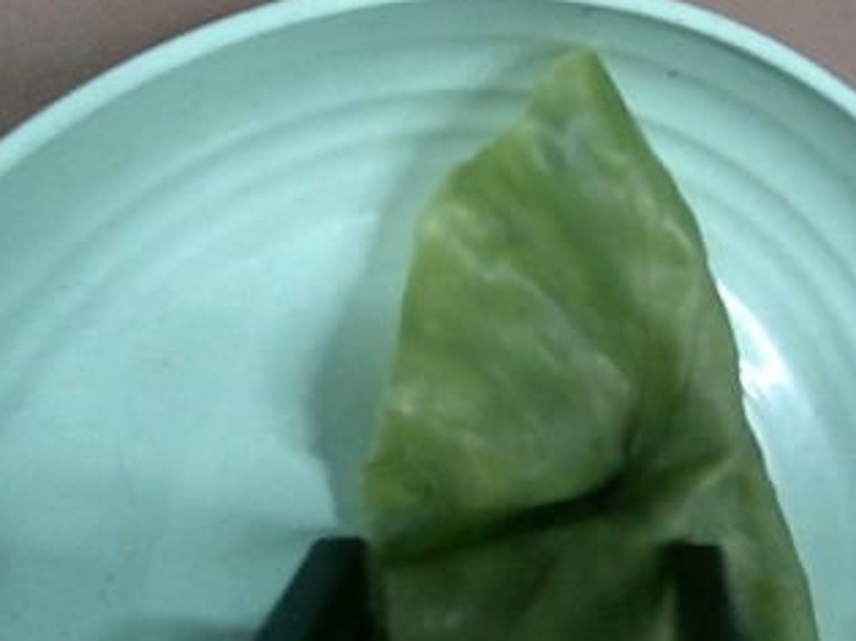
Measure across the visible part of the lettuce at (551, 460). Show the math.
Actual span ≈ 5.7 cm
Opposite edges: (360, 518), (742, 403)
Apparent span = √((742 - 360)² + (518 - 403)²) = 399 px
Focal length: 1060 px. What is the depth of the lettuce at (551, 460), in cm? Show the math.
Depth = focal length · actual span / apparent span = 1060 · 5.7 / 399 = 15.1 cm
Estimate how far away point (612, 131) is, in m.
0.149
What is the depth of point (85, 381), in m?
0.140
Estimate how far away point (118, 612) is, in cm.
14.5
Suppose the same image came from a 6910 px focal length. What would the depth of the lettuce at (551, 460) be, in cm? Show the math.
Depth = focal length · actual span / apparent span = 6910 · 5.7 / 399 = 98.7 cm
